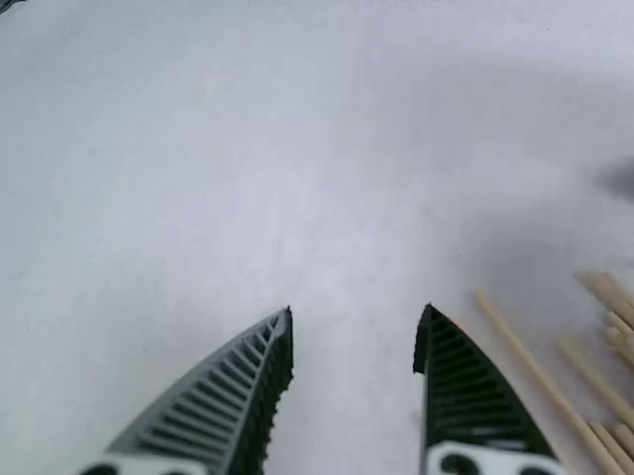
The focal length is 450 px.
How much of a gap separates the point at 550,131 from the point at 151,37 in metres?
0.333

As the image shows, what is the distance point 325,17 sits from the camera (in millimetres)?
366

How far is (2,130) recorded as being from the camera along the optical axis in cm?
35.4

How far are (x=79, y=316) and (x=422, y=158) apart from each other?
0.691ft

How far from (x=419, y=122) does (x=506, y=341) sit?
14.6 cm

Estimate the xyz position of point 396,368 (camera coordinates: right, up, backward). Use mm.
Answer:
(35, -58, -198)

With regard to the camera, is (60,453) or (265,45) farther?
(265,45)

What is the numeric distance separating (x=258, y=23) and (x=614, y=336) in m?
0.340

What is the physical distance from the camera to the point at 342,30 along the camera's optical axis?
35.1 centimetres

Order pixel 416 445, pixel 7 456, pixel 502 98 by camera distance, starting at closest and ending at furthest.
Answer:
pixel 416 445 < pixel 7 456 < pixel 502 98

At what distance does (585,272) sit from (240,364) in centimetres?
17.6

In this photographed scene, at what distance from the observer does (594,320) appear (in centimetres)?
19.6

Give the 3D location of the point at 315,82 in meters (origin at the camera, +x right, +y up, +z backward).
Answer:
(-0.002, 0.111, -0.320)

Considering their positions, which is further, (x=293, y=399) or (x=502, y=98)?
(x=502, y=98)

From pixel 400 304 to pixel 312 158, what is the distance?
0.112m

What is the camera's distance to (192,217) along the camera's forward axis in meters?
0.268

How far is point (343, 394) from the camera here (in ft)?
0.641

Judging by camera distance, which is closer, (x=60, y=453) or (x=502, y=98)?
(x=60, y=453)

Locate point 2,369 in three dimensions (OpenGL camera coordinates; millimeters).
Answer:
(-163, -68, -231)

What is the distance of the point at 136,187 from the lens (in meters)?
0.290

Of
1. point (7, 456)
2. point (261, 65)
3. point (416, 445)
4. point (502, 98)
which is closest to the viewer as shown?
point (416, 445)

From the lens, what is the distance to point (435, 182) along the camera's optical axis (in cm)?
25.2

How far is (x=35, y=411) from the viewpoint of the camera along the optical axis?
0.215m
